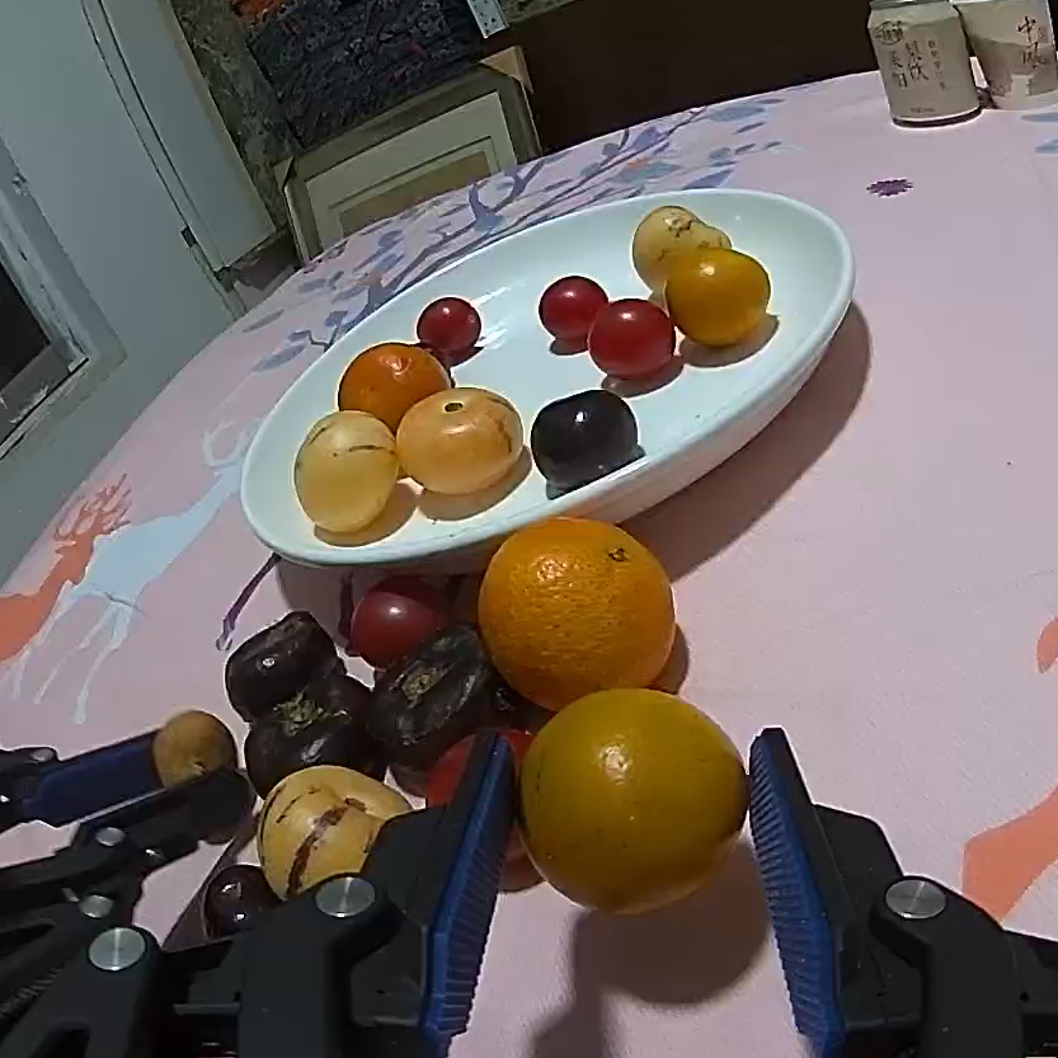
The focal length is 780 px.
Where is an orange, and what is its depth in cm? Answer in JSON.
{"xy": [575, 601], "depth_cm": 17.0}
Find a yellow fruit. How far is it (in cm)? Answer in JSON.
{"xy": [631, 785], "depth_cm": 11.3}
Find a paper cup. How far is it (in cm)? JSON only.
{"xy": [1006, 23], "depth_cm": 38.0}
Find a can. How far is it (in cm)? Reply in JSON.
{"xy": [915, 28], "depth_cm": 39.9}
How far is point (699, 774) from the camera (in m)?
0.117
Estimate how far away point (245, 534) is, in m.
0.337
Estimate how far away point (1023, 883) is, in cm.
12.4
